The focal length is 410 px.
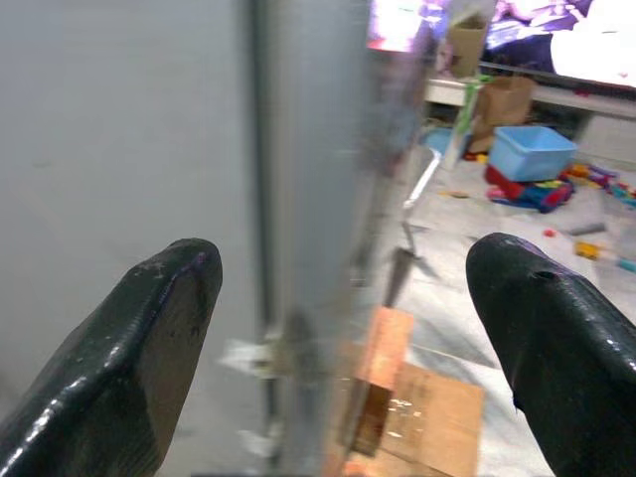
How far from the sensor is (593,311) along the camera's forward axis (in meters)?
0.06

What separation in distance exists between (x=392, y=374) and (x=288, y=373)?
0.64 metres

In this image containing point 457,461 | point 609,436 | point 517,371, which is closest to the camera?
point 609,436

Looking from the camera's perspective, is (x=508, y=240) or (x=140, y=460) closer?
(x=140, y=460)

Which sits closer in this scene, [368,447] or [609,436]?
[609,436]

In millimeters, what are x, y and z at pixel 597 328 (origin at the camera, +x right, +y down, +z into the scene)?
(42, 14, 61)

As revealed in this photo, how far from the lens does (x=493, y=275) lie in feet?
0.29

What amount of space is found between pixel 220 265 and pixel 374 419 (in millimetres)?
888

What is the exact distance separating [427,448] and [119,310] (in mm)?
995

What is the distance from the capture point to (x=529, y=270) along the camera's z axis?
77mm

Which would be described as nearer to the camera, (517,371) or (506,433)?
(517,371)

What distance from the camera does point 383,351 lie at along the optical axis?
0.88 metres

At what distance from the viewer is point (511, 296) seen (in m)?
0.08

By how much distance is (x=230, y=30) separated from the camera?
0.446 ft

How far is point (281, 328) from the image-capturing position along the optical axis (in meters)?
0.23

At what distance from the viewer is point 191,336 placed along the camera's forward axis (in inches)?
3.28

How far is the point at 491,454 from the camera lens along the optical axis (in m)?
0.91

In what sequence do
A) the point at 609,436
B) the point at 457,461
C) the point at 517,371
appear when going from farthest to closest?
the point at 457,461 > the point at 517,371 > the point at 609,436

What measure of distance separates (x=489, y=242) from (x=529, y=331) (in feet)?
0.08

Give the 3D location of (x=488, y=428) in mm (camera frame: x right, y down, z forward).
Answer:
(396, 453, 953)

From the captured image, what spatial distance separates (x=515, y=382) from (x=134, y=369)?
0.07 meters

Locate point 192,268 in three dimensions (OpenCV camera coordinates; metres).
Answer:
(-0.025, 0.006, 0.080)

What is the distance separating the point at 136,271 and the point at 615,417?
3.15 inches
